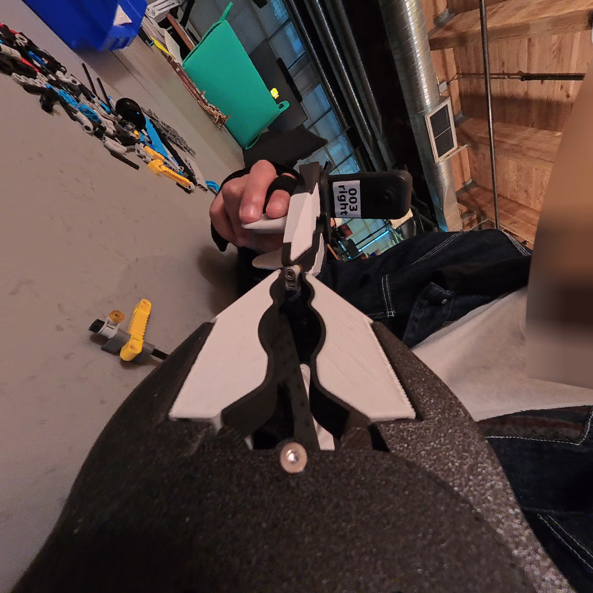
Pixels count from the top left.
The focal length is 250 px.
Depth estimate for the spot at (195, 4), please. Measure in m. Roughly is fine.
4.3m.

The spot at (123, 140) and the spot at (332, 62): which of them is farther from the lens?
The spot at (332, 62).

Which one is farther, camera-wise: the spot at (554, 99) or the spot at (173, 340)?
The spot at (554, 99).

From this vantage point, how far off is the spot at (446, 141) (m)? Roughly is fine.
3.5m.

